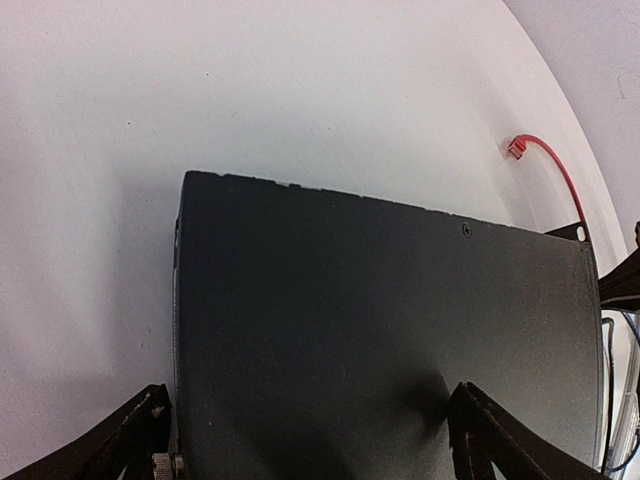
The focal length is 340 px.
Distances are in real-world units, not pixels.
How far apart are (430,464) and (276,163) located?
0.13m

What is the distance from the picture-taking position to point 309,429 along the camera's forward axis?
0.07 meters

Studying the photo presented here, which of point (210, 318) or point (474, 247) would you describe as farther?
point (474, 247)

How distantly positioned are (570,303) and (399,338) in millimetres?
150

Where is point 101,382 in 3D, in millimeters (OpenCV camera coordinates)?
(-68, 48, 89)

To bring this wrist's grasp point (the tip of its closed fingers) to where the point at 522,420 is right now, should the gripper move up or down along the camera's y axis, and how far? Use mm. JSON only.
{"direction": "down", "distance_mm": 30}

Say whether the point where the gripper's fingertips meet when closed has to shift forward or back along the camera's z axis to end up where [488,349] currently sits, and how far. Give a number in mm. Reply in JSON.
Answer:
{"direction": "forward", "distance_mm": 19}

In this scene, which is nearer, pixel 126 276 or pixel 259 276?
pixel 259 276

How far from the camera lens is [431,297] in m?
0.10

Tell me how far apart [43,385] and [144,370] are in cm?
3.7

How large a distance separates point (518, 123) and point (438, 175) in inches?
7.14

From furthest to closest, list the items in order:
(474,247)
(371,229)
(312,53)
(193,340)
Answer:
(312,53) > (474,247) > (371,229) > (193,340)

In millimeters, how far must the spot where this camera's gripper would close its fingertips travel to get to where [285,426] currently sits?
23

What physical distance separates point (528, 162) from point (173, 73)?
0.30 meters

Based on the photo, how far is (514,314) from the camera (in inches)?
4.93

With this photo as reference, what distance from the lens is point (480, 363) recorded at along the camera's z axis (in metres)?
0.11

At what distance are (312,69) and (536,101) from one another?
35.1 centimetres

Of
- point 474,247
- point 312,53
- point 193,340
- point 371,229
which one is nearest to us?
point 193,340

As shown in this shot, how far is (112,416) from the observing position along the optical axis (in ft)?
0.23

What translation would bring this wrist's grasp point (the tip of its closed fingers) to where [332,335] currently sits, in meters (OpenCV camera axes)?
(0.006, -0.027, -0.010)

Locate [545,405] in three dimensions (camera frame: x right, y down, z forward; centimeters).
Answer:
(11.7, 8.5, 12.7)

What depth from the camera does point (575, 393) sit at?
0.15 m

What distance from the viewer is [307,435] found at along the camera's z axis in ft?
0.24

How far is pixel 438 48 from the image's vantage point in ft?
0.81

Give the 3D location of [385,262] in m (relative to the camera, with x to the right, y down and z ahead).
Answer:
(0.022, 0.008, 0.097)

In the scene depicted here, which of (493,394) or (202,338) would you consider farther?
(493,394)

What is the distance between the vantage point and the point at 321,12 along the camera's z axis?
185mm
